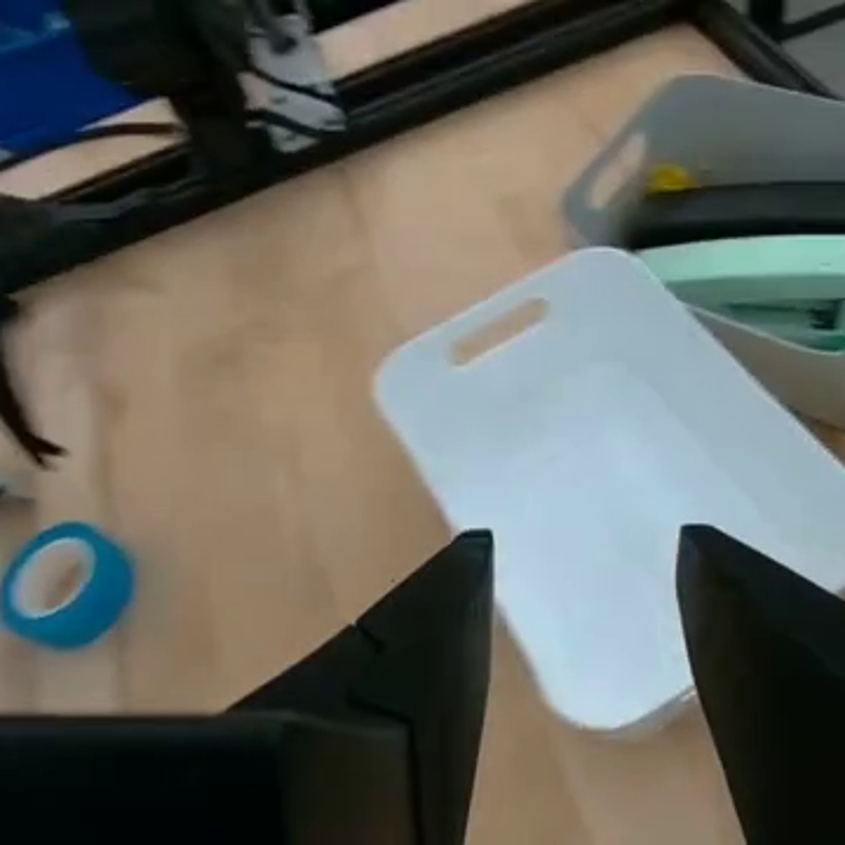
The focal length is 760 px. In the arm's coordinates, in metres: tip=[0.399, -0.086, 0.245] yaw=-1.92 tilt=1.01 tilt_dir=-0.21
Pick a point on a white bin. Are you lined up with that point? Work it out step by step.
White bin: at (637, 470)
Going straight down, the gripper lands at: (665, 829)
Gap right in the image ≈ 0.004 m
Gap up in the image ≈ 0.161 m
Image right, in the arm's axes = (cos(yaw), sin(yaw)) = (cos(-1.92), sin(-1.92)) = (-0.342, -0.940)
Image up, in the arm's axes = (-sin(yaw), cos(yaw)) = (0.940, -0.342)
Move = gap right * image right + gap up * image up = 0.004 * (-0.342, -0.940) + 0.161 * (0.940, -0.342) = (0.150, -0.059) m
New position = tip + move = (0.399, -0.086) + (0.150, -0.059) = (0.549, -0.145) m
Length of the move = sqrt(0.150^2 + (-0.059)^2) = 0.161 m
Lined up (within 0.02 m)? 0.161 >= 0.02, so no
